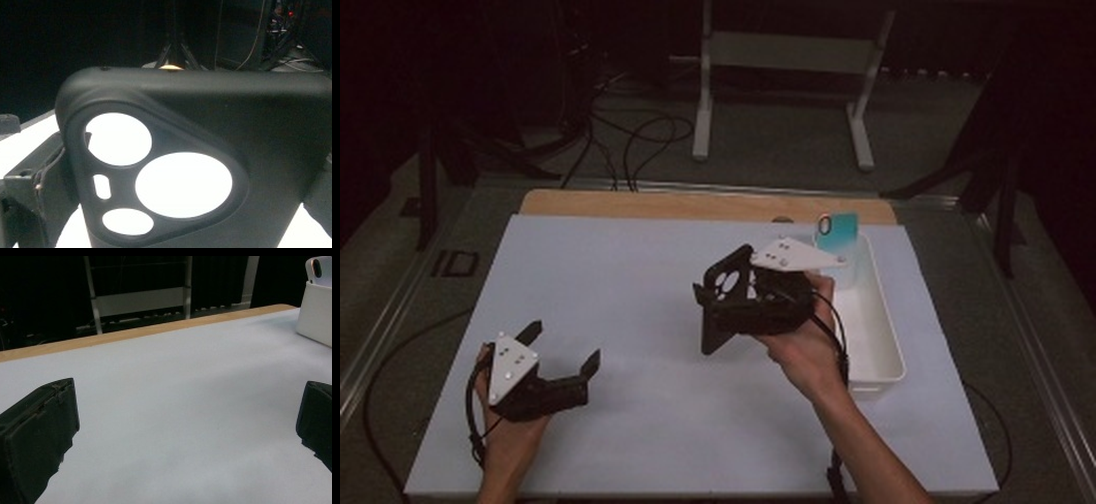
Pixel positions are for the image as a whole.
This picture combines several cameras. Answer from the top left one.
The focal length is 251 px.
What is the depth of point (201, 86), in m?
0.06
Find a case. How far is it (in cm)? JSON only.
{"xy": [200, 161], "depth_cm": 7.2}
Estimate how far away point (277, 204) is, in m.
0.08
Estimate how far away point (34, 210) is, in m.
0.07
